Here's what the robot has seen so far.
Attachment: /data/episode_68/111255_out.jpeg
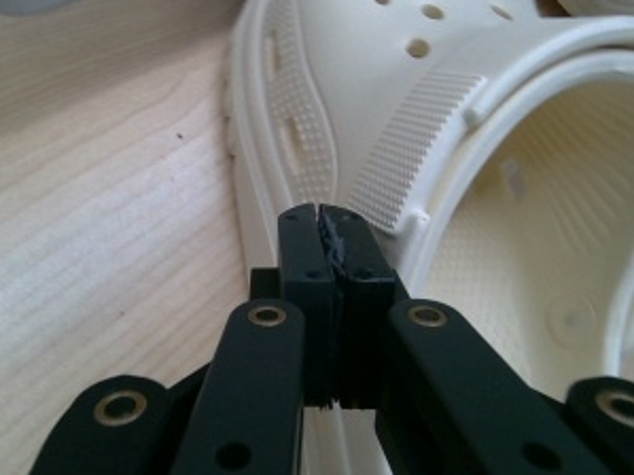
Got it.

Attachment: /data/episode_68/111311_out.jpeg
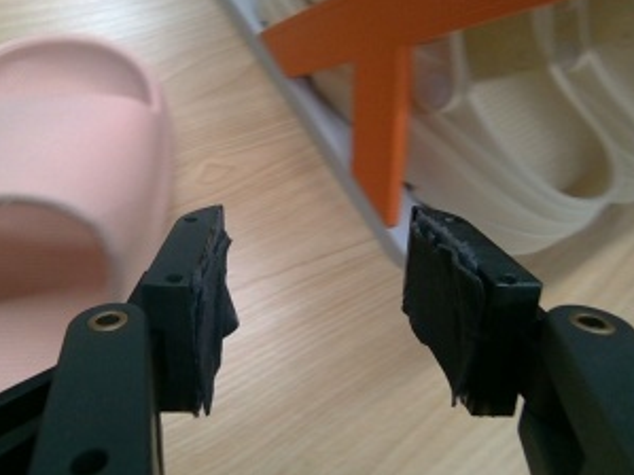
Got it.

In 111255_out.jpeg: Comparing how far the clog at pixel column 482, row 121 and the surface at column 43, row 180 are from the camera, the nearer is the clog at pixel column 482, row 121.
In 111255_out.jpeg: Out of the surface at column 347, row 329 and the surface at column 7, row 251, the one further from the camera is the surface at column 7, row 251.
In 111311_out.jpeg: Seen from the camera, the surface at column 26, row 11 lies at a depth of 0.243 meters.
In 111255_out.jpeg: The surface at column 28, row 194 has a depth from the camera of 0.134 meters.
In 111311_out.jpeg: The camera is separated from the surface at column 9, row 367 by 0.164 meters.
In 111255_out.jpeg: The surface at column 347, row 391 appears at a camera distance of 0.086 meters.
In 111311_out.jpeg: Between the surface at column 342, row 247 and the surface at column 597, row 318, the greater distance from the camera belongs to the surface at column 342, row 247.
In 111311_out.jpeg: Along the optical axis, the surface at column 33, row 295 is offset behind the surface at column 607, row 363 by 0.110 meters.
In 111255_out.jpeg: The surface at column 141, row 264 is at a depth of 0.142 meters.
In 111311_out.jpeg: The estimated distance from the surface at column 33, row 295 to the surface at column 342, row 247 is 0.147 meters.
